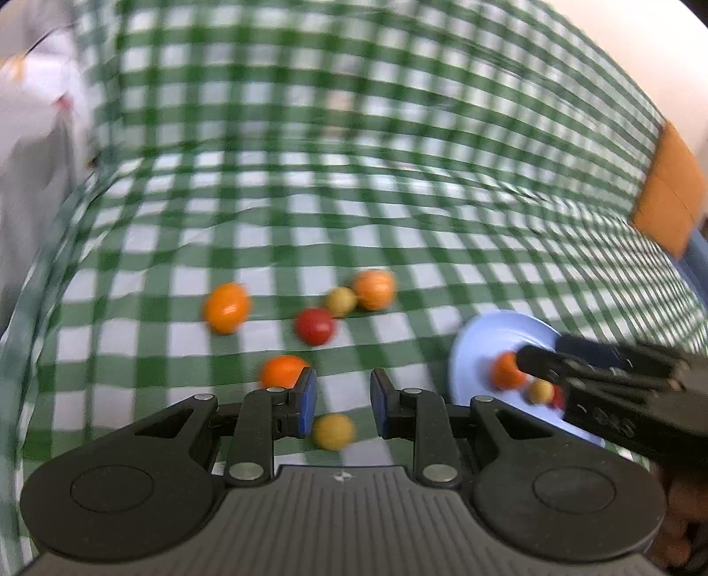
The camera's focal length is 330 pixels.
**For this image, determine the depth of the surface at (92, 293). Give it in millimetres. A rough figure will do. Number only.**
234

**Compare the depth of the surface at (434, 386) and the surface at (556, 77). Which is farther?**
surface at (556, 77)

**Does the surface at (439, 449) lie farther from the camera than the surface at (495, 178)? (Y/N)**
N

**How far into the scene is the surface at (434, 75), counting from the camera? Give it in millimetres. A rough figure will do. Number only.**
439

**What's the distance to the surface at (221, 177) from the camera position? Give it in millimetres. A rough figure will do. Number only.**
390

